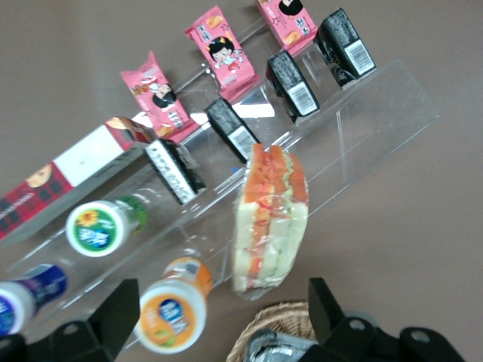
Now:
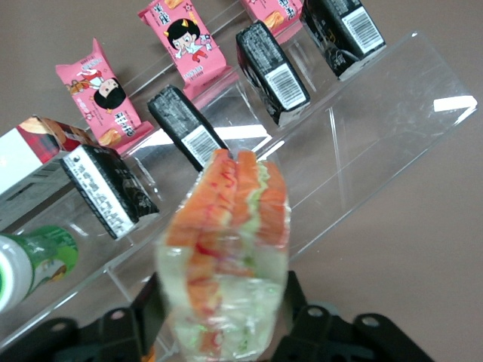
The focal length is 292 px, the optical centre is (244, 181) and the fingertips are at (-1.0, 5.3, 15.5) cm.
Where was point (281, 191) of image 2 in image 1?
[301, 173]
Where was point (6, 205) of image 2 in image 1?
[92, 181]
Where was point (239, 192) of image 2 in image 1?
[276, 174]
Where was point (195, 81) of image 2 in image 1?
[230, 87]
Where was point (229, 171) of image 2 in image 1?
[267, 160]
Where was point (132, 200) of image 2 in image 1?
[192, 178]
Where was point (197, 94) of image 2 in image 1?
[232, 97]
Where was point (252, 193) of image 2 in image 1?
[284, 175]
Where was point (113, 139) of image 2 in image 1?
[167, 131]
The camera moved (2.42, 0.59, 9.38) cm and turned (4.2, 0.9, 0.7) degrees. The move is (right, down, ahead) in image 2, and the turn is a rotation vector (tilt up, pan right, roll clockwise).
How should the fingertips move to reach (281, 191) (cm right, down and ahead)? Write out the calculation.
Same point in image 1: (301, 173)
Lens distortion: small
Without the rotation = (301, 173) rotated by (-4.2, -0.9, -0.7) degrees = (296, 194)
Shift in x = 296 − 281 = 15 px
Pixels from centre = 296 − 244 = 52 px
Depth = (focal length × move right − pixels from centre × move ahead) / shift = (292 × 2.42 − 52 × 9.38) / 15 = (706.64 − 487.76) / 15 = 218.88 / 15 = 14.6 cm
Right of the camera = (x − centre x) × depth / focal length = (281 − 244) × 14.6 / 292 = 1.8 cm
Down from the camera = (y − centre y) × depth / focal length = (191 − 181) × 14.6 / 292 = 0.5 cm
From the fingertips = (right, down, depth) − fingertips = (1.8, 0.5, 14.6) − (-1.0, 5.3, 15.5) = (2.8, -4.8, -0.9) cm
Is that point where the fingertips would close? no
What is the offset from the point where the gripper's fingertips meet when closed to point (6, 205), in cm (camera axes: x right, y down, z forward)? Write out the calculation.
Same point in image 1: (92, 181)
Lens distortion: small
Without the rotation = (92, 181) rotated by (-4.2, -0.9, -0.7) degrees = (86, 204)
Shift in x = 86 − 6 = 80 px
Pixels from centre = 86 − 244 = -158 px
Depth = (focal length × move right − pixels from centre × move ahead) / shift = (292 × 2.42 − (-158) × 9.38) / 80 = (706.64 − (-1482.04)) / 80 = 2188.68 / 80 = 27.4 cm
Right of the camera ≈ -22.7 cm
Down from the camera ≈ 2.3 cm
From the fingertips = (right, down, depth) − fingertips = (-22.7, 2.3, 27.4) − (-1.0, 5.3, 15.5) = (-21.7, -3.0, 11.9) cm
Is that point where the fingertips would close? no
